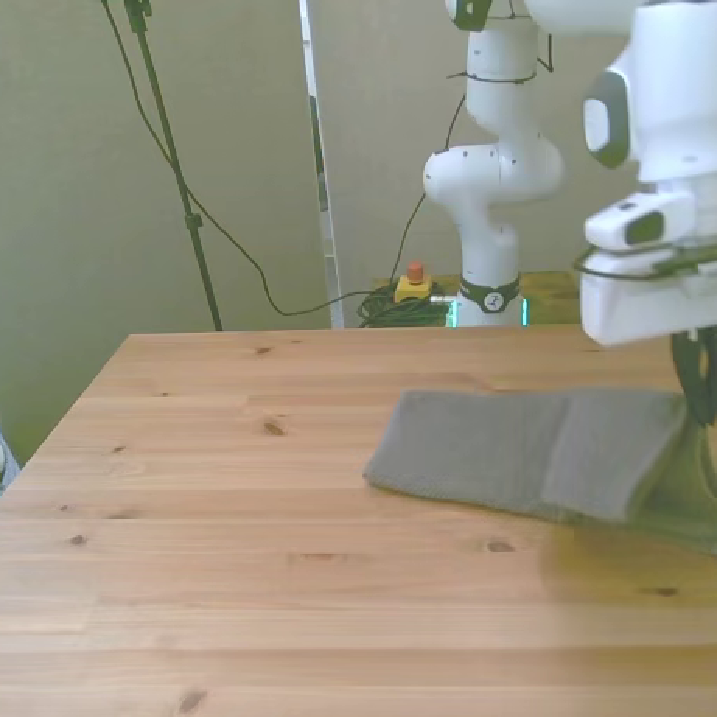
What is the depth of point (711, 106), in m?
0.436
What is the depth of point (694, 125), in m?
0.445
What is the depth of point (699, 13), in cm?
42.4
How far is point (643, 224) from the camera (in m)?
0.470
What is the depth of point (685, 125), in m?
0.448
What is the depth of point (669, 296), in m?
0.504
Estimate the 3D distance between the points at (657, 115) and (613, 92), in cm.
6.1
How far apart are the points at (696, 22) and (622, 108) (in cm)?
8.3
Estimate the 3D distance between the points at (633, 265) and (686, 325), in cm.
7.7
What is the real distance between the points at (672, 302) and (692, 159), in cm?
11.3
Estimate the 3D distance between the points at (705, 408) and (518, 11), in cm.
56.8
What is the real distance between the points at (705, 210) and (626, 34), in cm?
31.5
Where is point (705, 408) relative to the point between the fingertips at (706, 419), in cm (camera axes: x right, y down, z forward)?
-0.9, -1.1, -1.5
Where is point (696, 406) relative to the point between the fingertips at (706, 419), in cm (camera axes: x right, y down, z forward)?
-1.5, -1.2, -1.0
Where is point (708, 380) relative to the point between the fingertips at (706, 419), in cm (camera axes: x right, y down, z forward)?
-1.1, -3.6, -2.4
